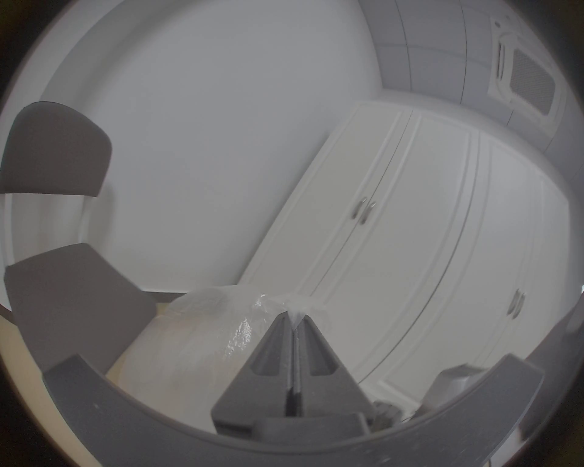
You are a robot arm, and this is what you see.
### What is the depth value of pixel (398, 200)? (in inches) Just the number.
23

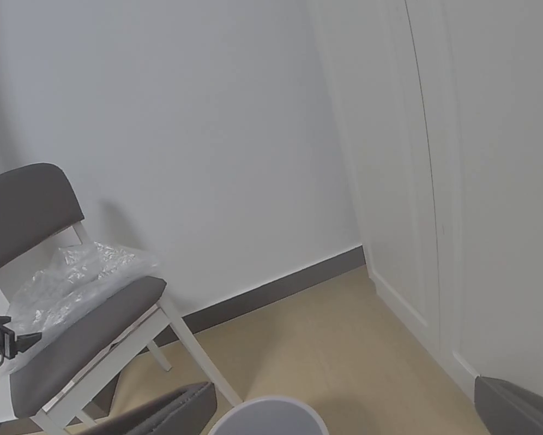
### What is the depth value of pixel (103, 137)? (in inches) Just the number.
33

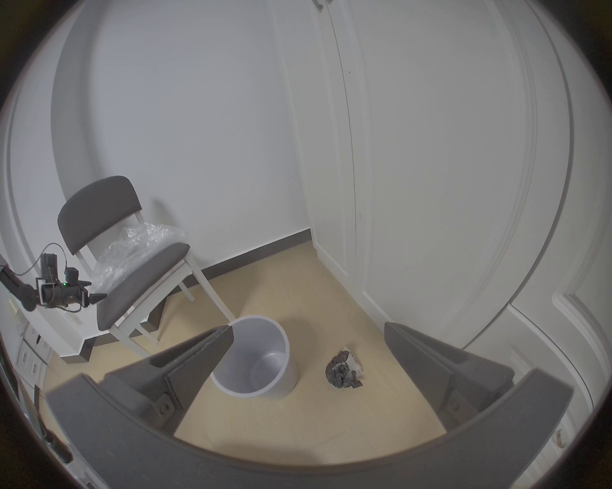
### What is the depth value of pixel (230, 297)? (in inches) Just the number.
33

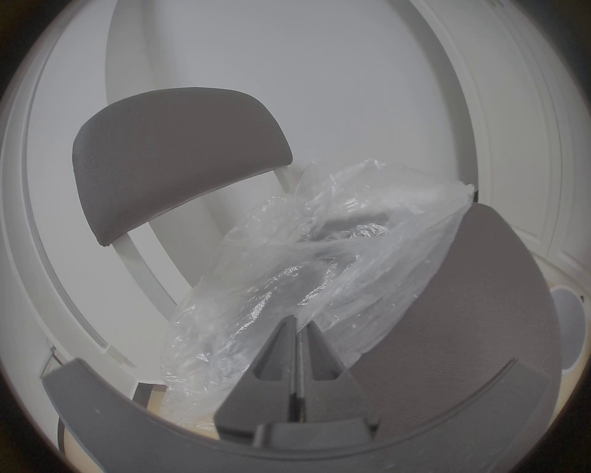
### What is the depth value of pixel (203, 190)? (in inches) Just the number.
8

